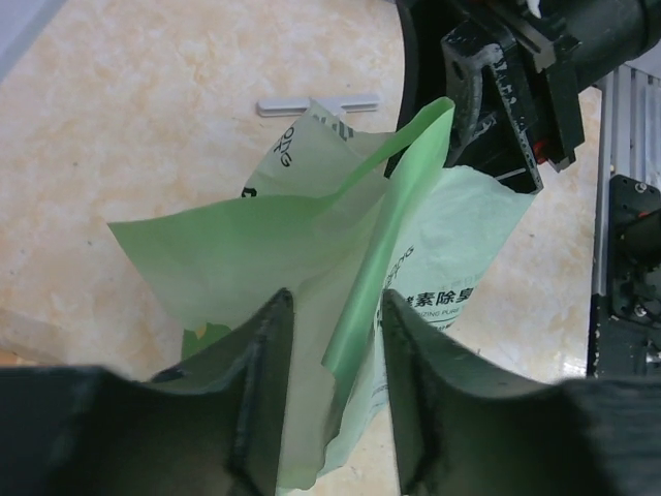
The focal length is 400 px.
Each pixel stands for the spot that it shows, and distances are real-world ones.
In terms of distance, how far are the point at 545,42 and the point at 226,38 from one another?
462 millimetres

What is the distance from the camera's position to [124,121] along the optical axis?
435 mm

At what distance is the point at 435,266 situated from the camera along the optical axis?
8.28 inches

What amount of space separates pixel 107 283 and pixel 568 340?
0.490m

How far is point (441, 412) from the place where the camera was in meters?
0.061

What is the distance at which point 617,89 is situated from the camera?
605mm

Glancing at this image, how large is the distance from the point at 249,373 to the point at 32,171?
1.445 feet

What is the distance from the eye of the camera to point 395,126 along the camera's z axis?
502mm

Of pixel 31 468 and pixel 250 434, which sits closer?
pixel 31 468

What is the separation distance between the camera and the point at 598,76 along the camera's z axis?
0.170m

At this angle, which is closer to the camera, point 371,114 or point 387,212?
point 387,212

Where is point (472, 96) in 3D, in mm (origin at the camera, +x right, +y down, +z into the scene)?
(51, -56, 149)

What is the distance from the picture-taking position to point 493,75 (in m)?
0.142

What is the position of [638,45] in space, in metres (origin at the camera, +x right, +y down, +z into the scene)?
(0.124, -0.083, 0.164)

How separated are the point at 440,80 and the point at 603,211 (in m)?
0.445

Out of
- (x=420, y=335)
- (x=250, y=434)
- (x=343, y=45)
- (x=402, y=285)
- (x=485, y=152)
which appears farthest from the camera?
(x=343, y=45)

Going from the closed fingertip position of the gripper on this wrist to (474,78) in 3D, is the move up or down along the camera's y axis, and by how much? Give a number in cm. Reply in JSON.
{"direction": "up", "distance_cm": 7.9}

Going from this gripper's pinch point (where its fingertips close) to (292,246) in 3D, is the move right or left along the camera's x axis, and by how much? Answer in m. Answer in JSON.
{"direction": "left", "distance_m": 0.023}

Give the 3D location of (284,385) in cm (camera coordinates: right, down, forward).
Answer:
(-1.5, 4.1, 12.0)

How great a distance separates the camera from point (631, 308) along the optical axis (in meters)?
0.475

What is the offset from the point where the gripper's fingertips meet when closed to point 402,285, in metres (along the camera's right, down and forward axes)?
(0.033, 0.000, 0.060)

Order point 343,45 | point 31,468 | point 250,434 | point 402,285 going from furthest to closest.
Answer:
point 343,45, point 402,285, point 250,434, point 31,468

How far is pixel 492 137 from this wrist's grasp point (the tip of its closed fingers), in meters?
0.100

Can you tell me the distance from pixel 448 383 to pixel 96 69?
52.8cm

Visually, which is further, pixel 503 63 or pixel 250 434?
pixel 503 63

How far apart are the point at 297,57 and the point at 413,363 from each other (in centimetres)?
50.5

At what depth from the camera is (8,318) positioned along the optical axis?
35.2cm
